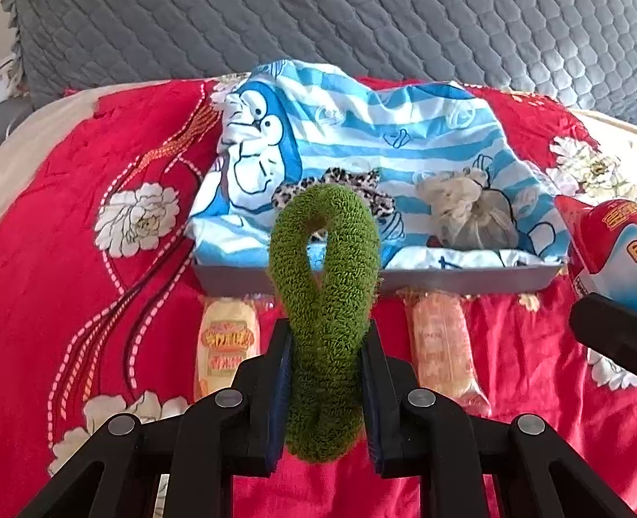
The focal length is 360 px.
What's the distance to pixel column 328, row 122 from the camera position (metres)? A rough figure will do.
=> approx. 0.38 metres
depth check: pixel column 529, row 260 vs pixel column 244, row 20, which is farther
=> pixel column 244, row 20
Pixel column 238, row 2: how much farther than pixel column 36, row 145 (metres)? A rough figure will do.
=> approx. 0.09 metres
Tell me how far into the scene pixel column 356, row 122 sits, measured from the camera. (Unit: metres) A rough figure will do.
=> approx. 0.38 metres
